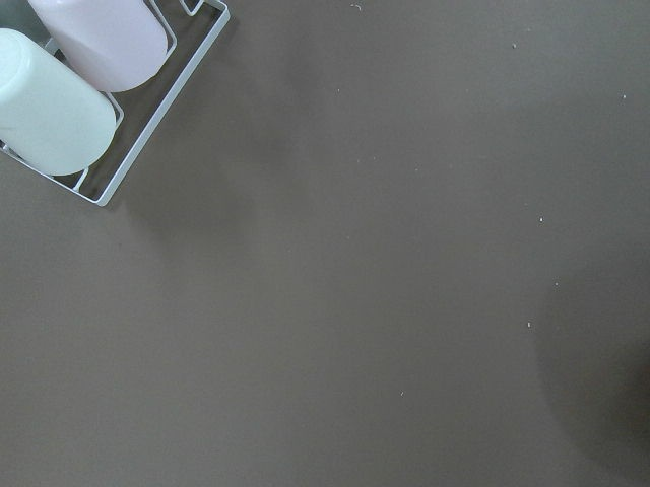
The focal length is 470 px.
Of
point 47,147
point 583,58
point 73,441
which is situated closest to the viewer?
point 47,147

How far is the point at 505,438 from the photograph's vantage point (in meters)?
0.41

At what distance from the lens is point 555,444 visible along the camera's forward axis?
406 millimetres

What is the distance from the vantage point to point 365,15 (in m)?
0.47

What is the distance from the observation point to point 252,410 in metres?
0.41

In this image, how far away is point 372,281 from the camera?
1.397ft

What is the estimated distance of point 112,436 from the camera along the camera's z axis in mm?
399

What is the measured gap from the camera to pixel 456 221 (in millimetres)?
436

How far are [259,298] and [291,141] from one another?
150 millimetres

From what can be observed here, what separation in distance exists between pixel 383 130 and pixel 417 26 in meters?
0.12

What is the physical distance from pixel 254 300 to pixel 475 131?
0.860 feet

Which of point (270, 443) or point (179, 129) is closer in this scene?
point (270, 443)

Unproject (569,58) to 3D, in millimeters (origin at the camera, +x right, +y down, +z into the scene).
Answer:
(241, -186, 466)

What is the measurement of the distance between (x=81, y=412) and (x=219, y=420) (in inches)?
4.64

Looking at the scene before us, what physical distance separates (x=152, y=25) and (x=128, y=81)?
0.05m

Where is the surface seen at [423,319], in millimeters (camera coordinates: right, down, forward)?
(87, 65, 421)

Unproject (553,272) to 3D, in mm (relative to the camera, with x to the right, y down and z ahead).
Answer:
(207, 24, 430)

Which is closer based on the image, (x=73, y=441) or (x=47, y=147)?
(x=47, y=147)

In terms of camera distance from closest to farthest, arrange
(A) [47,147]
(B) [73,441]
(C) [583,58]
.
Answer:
1. (A) [47,147]
2. (B) [73,441]
3. (C) [583,58]

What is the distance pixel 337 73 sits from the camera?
0.46 m

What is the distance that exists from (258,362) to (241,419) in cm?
4.9

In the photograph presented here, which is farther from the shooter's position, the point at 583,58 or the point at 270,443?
the point at 583,58

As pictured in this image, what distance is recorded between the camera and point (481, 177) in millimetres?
444
